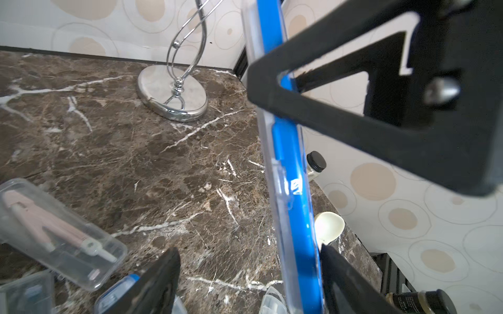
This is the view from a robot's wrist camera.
Distance from the claw tips to the chrome hook stand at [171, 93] is estimated at 35.5 cm.
